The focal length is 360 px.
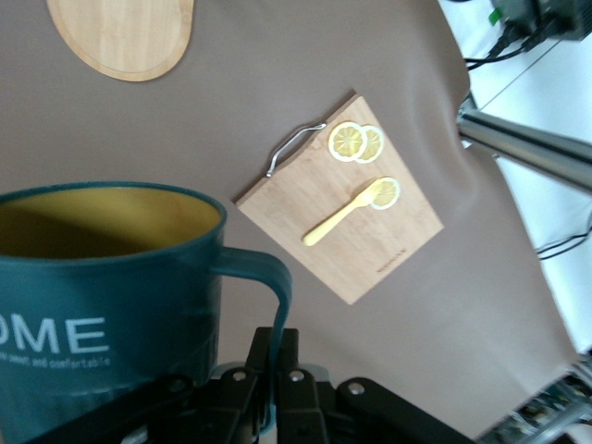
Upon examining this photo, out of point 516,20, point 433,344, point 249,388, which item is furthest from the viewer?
point 433,344

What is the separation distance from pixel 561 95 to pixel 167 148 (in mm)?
699

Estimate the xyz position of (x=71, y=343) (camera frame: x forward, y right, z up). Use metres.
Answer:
(0.089, -0.057, -0.030)

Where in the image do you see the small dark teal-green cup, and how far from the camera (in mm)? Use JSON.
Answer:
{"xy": [102, 296], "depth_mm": 88}

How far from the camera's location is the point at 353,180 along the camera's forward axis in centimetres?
56.8

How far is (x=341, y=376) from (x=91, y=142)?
72.4 centimetres

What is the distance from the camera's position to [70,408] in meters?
0.096

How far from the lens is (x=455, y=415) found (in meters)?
1.199

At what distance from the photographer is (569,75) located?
64.0 centimetres

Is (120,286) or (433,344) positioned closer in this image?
(120,286)

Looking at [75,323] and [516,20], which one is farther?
[516,20]

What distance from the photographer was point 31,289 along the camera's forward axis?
8.3cm

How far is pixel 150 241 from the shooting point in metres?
0.149

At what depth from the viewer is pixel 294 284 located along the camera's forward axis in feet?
2.173

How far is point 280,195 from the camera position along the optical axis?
1.767 feet

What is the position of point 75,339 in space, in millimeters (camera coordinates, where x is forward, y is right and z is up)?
(89, -56, -29)

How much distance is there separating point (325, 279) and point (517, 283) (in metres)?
0.570

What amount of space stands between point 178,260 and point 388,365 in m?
0.916
